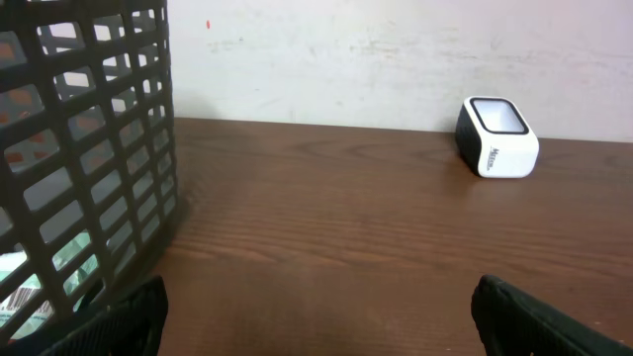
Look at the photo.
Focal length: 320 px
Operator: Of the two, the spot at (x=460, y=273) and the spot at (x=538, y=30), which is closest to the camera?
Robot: The spot at (x=460, y=273).
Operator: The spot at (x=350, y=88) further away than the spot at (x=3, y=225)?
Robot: Yes.
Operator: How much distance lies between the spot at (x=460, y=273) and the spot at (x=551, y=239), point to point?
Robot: 138 mm.
